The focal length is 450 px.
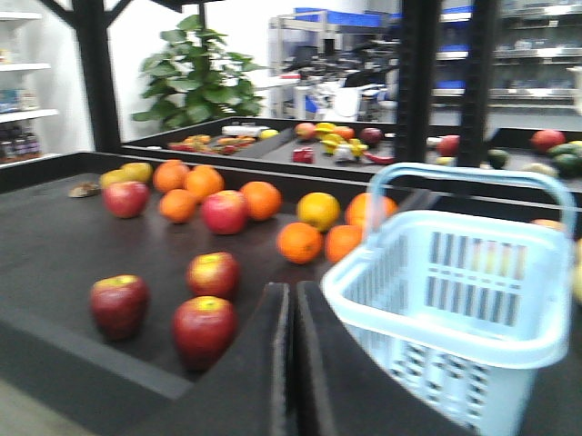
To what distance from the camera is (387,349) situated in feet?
1.269

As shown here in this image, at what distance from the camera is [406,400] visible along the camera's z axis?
0.069m

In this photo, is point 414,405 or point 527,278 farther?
point 527,278

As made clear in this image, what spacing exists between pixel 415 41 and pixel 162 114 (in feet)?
7.879

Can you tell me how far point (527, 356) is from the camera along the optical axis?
0.319m

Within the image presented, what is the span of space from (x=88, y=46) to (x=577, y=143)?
60.49 inches

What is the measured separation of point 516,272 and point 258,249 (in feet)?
1.518

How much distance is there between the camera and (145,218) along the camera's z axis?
1071 mm

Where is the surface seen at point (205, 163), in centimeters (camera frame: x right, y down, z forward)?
(-26.0, -12.8, 138.9)

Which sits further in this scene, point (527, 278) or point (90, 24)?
point (90, 24)

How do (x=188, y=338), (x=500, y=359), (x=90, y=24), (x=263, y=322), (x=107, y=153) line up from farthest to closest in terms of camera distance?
(x=107, y=153)
(x=90, y=24)
(x=188, y=338)
(x=500, y=359)
(x=263, y=322)

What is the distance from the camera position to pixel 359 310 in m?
0.371

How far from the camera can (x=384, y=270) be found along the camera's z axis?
531 millimetres

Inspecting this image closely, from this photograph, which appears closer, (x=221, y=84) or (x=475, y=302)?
(x=475, y=302)

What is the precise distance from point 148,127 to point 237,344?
3339 mm

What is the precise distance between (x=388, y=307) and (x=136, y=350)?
0.327 metres

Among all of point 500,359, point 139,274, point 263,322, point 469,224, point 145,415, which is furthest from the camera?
point 139,274

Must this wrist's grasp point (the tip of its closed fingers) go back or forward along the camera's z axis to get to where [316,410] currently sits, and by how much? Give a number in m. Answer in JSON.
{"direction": "back", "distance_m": 0.051}

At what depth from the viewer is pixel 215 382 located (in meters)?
0.072

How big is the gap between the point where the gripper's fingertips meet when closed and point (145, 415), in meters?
0.380

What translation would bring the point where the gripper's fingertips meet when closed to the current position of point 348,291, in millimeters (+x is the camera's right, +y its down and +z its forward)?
(58, 56, 327)

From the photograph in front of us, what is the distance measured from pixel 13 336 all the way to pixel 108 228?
499 millimetres

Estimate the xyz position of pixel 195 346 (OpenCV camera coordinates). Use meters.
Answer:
(-0.107, 0.160, 0.512)

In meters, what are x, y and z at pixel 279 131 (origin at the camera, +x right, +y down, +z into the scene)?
(-0.048, -0.332, 2.012)

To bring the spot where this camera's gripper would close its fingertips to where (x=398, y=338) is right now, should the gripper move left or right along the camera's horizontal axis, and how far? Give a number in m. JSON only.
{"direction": "right", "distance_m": 0.085}

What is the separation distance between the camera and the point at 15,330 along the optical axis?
1.719 feet

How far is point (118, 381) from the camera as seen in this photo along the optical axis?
17.33 inches
